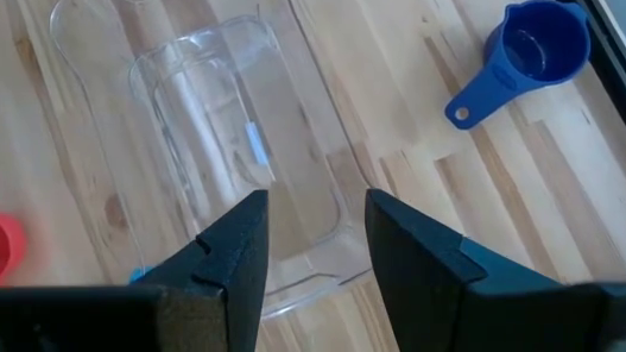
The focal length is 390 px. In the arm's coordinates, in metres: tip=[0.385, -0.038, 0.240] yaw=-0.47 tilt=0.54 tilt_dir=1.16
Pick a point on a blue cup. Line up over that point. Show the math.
Blue cup: at (537, 44)
Going straight down, the gripper lands at: (306, 209)
Offset right in the picture: about 0.221 m
Offset up in the picture: about 0.156 m
Picture right, in the arm's axes = (cos(yaw), sin(yaw)) = (cos(-0.47), sin(-0.47)) = (0.892, -0.453)
Picture up, in the arm's axes = (-sin(yaw), cos(yaw)) = (0.453, 0.892)
Move = offset right * picture right + offset up * picture up = 0.221 * (0.892, -0.453) + 0.156 * (0.453, 0.892) = (0.268, 0.039) m
Target = tip + move = (0.385, -0.038) + (0.268, 0.039) = (0.653, 0.001) m
Length of the move = sqrt(0.268^2 + 0.039^2) = 0.271 m
Lined up before moving (within 0.02 m)? 0.271 >= 0.02, so no
